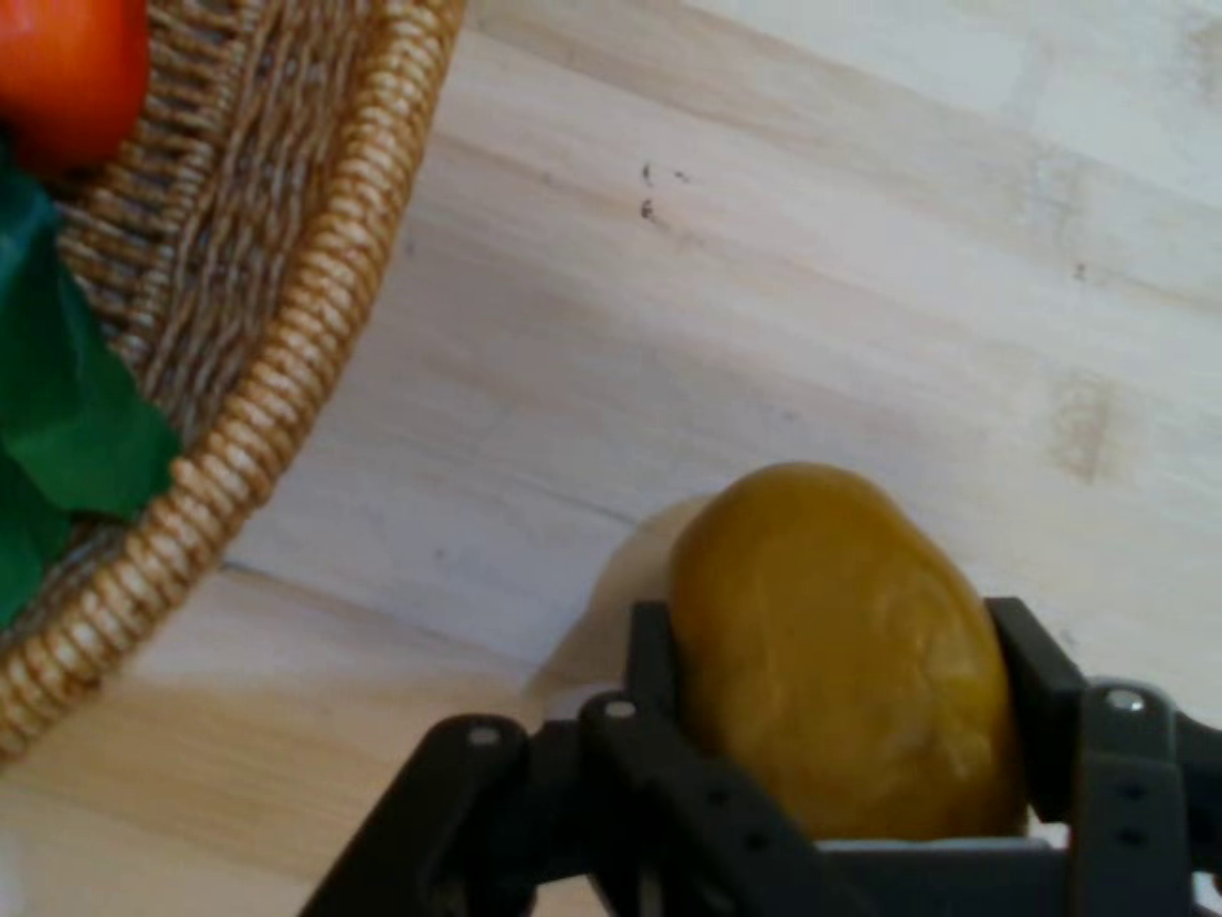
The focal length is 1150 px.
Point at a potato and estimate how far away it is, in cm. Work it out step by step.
Position in the image: (839, 650)
Edges: (684, 681), (996, 634)
Size in pixels = sqrt((996 - 684)^2 + (681 - 634)^2) = 316 px
Physical size: about 4.4 cm
Depth = focal length * physical size / size in pixels = 1150 * 4.4 / 316 = 16.0 cm
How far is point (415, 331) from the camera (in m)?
0.225
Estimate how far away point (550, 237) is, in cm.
23.3
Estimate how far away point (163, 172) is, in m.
0.220
